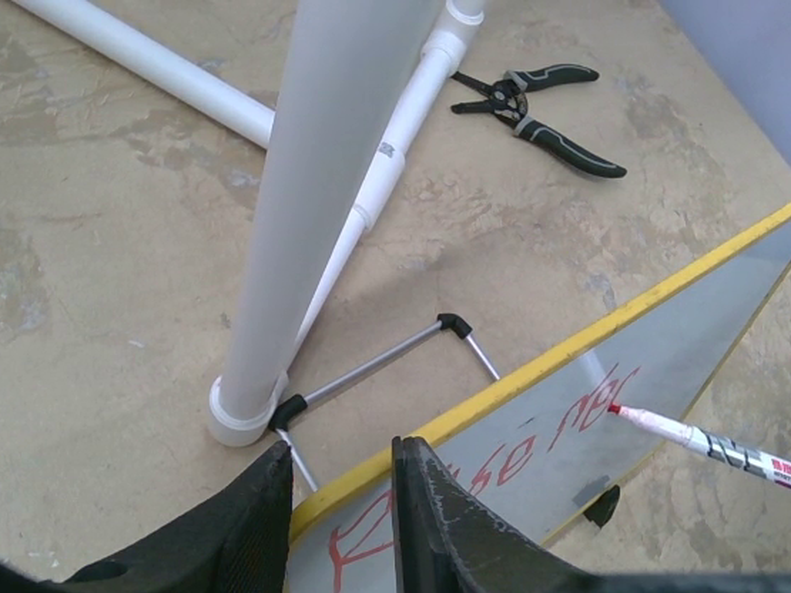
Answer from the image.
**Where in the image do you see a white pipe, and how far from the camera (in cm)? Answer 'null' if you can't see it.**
(327, 187), 14.8 cm

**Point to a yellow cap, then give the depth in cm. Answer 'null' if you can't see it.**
null

